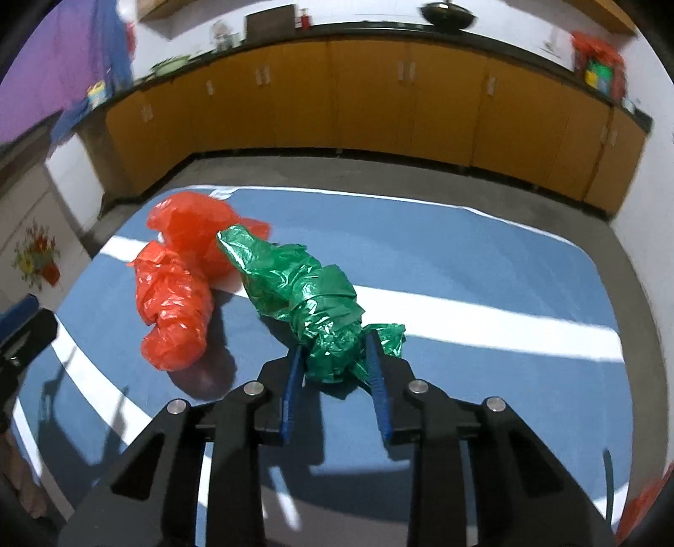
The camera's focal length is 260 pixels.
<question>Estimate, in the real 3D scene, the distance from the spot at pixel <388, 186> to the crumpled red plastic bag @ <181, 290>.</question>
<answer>119.6 cm</answer>
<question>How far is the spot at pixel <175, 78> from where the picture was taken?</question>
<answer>111.6 cm</answer>
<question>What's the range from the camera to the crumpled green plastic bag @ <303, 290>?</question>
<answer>11.2 cm</answer>
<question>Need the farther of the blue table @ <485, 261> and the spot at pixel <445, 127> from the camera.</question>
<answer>the spot at pixel <445, 127></answer>
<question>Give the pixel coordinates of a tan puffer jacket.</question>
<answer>not in view</answer>
